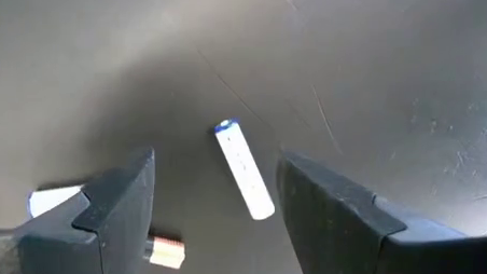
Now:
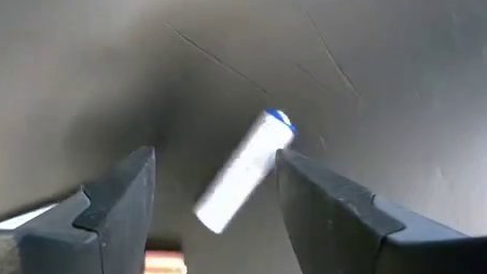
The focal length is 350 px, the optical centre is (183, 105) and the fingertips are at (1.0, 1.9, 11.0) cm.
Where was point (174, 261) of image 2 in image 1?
[174, 249]
